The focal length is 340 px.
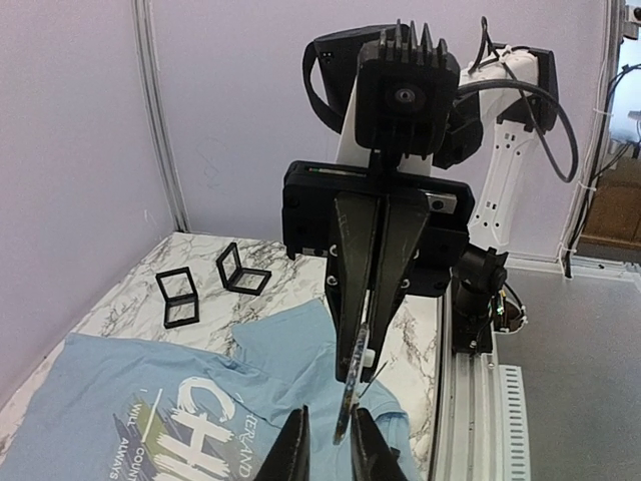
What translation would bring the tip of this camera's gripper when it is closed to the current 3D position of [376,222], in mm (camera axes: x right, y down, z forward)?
(21, -64, 53)

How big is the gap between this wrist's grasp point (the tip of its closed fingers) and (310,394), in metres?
0.375

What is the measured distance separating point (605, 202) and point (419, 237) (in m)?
2.678

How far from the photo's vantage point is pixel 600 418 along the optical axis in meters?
0.342

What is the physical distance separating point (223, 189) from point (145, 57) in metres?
0.415

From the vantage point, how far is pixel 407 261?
0.138 meters

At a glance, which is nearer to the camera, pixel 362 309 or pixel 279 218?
pixel 362 309

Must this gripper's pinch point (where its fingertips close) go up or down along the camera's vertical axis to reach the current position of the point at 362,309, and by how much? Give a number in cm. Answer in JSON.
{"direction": "up", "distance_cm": 2.9}

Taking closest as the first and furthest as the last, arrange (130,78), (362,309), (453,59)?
(453,59) < (362,309) < (130,78)

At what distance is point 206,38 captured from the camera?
63.9 cm

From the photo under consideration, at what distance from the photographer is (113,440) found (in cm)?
36.7

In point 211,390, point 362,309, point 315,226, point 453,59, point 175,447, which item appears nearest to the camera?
point 453,59

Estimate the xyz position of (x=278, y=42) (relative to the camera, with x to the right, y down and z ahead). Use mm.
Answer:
(-99, -425, 611)

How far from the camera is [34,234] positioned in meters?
0.486

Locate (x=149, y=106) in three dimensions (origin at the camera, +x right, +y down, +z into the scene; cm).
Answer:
(-45.8, -36.4, 74.3)

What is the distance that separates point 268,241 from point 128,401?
491mm

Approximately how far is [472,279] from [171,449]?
1.644ft

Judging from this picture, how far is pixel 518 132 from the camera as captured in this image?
39.8 centimetres

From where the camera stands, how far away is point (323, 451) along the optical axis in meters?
0.363

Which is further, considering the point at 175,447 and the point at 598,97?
the point at 598,97

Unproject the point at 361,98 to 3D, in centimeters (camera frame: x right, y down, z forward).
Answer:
(1.3, -5.4, 11.5)

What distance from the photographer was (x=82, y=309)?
613 millimetres

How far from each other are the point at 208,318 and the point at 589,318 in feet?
2.405

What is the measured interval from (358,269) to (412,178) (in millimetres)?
64

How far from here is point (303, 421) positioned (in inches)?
3.32

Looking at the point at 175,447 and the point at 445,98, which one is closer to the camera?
the point at 445,98

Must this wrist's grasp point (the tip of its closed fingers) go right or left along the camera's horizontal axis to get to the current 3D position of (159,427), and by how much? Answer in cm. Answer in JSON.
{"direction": "left", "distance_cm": 23.9}
